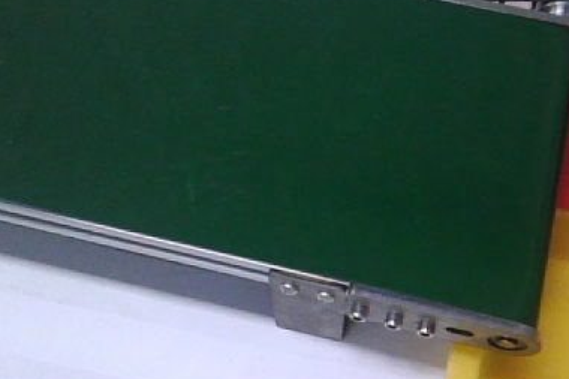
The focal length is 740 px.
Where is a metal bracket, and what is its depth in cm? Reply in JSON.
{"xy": [309, 304], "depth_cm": 31.9}
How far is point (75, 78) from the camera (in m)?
0.33
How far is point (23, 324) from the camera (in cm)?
36.0
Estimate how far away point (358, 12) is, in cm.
34.3
